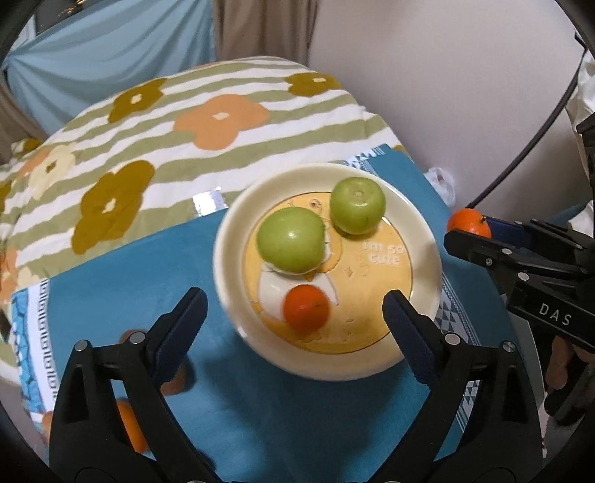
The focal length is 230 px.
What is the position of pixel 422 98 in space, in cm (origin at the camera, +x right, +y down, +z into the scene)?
(45.2, -46.1, 63.0)

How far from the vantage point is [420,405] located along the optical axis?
0.141m

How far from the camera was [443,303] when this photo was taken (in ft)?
0.645

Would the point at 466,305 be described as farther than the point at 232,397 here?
Yes

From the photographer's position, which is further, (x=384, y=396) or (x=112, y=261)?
(x=112, y=261)

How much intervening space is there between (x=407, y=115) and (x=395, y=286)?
0.793m

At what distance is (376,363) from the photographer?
0.137 m

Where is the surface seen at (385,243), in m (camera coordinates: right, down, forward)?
(0.091, 0.017, 0.221)

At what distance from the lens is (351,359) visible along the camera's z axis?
15.2 centimetres

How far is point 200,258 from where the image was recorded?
20.3 cm

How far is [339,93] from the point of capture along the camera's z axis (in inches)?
27.00

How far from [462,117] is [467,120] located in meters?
0.021

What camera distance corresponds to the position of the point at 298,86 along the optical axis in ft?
2.420

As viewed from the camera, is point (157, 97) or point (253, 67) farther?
point (253, 67)

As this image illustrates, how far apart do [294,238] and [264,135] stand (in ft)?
1.637

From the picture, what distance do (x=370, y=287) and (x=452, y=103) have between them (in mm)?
722

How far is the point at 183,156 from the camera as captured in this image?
0.519 meters

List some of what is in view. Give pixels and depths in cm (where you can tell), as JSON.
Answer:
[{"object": "small tangerine", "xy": [306, 308], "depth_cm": 15.4}, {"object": "cream plate", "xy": [231, 237], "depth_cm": 18.5}, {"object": "teal cloth", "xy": [111, 268], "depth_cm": 18.5}, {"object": "black cable", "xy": [527, 148]}]
